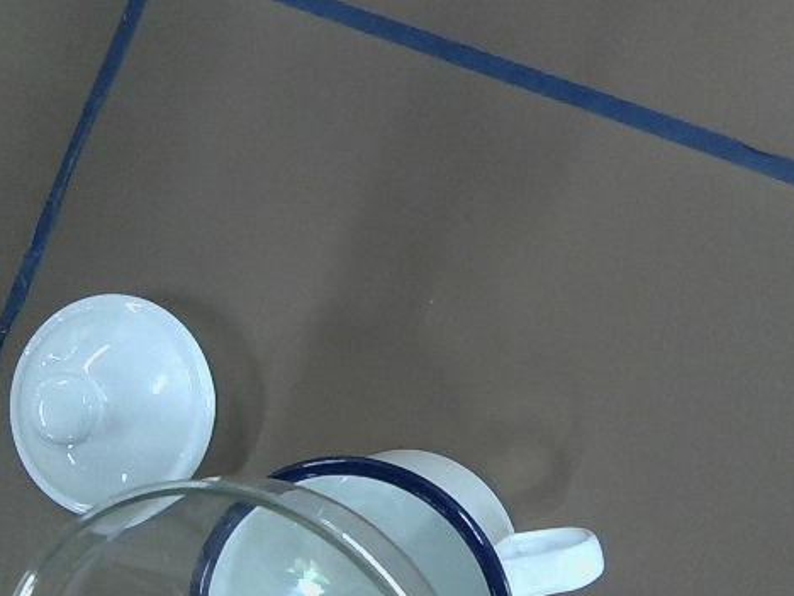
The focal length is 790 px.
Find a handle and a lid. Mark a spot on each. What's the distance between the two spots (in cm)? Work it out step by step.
Handle: pixel (550, 561), depth ~ 27.4 cm
Lid: pixel (112, 403), depth ~ 37.2 cm
Difference in the image plane ~ 19.4 cm
Depth difference = 37.2 - 27.4 = 9.8 cm
Distance = sqrt(difference in the image plane**2 + depth difference**2) = sqrt(19.4**2 + 9.8**2) = 21.7 cm
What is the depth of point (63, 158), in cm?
39.8
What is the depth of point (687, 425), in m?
0.328
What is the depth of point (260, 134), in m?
0.374
